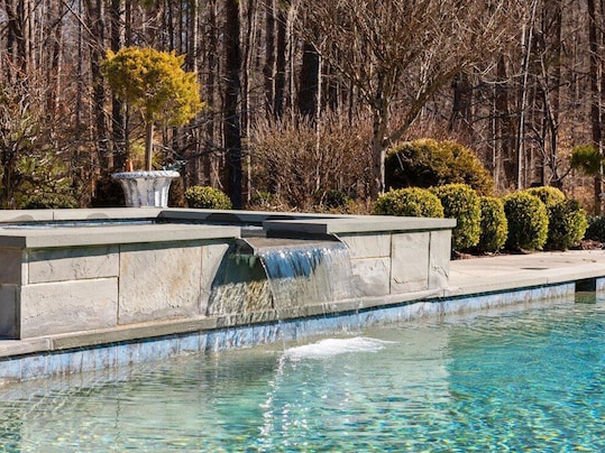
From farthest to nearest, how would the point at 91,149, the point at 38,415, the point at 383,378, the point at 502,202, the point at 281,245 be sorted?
the point at 91,149
the point at 502,202
the point at 281,245
the point at 383,378
the point at 38,415

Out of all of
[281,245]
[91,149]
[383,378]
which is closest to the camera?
[383,378]

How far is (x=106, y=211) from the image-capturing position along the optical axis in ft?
41.6

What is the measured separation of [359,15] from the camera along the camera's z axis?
16.6 m

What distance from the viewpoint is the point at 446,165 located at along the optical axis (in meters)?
17.4

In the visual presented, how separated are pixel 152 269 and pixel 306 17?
35.2ft

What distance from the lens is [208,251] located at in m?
8.76

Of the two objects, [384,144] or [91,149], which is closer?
[384,144]

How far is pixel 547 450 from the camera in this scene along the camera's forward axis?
19.1 feet

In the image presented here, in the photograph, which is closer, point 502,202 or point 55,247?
point 55,247

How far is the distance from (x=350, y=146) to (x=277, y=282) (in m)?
10.6

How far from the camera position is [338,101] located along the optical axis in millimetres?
26808

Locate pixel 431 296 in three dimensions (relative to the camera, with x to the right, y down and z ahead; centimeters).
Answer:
(142, 77, 1095)

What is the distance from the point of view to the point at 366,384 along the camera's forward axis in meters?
7.49

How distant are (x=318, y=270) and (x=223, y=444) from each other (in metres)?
3.92

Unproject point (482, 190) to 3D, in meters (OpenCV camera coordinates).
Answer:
(3.15, -0.64, 17.39)

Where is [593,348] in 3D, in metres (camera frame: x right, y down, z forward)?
(2.70, 1.13, 9.21)

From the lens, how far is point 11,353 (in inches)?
273

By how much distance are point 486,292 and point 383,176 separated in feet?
19.0

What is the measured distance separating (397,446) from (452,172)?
39.1 feet

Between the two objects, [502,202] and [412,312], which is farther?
[502,202]

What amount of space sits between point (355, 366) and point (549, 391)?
1.60 metres

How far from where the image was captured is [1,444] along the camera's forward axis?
566 centimetres
